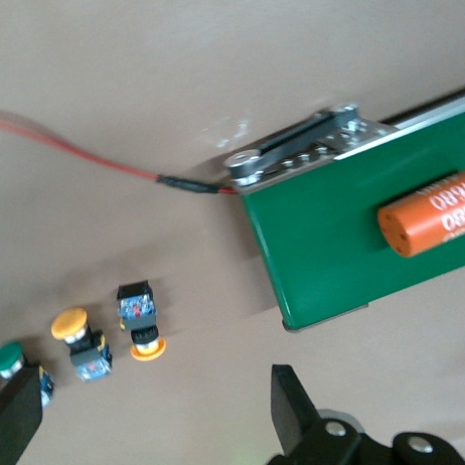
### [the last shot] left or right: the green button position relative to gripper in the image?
left

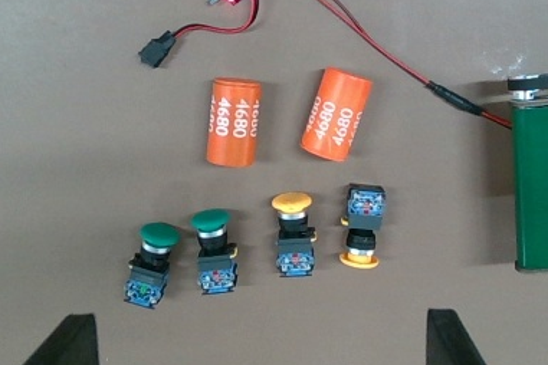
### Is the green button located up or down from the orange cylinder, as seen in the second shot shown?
down

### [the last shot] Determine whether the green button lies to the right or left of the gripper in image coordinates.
left

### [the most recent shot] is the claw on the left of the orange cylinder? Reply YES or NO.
NO

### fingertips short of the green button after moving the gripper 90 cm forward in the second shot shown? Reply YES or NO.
NO

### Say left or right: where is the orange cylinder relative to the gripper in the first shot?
right

